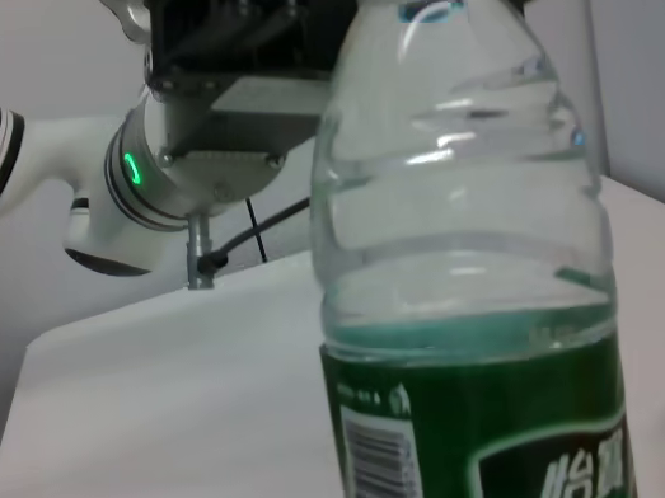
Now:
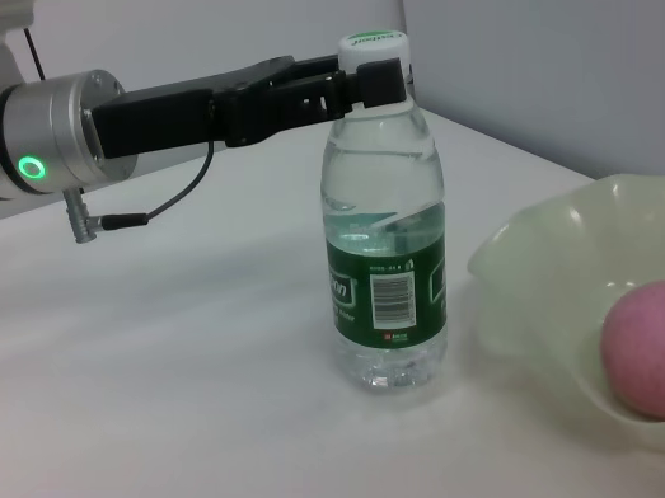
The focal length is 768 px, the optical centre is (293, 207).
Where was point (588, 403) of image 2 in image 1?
out of view
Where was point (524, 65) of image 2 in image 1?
out of view
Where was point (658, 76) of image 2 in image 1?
out of view
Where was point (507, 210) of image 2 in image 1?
out of view
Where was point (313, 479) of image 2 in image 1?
out of view
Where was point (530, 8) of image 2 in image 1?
out of view
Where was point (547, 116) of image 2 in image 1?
out of view
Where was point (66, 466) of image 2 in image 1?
out of view
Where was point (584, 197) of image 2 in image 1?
out of view
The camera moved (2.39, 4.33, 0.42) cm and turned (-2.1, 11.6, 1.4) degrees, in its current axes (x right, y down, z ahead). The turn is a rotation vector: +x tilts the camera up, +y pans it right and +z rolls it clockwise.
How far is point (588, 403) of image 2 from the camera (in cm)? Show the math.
Same point in image 1: out of view, so can't triangulate
Depth ≈ 38.4 cm
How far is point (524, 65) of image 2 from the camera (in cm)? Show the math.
Same point in image 1: out of view, so can't triangulate
Depth ≈ 66.8 cm
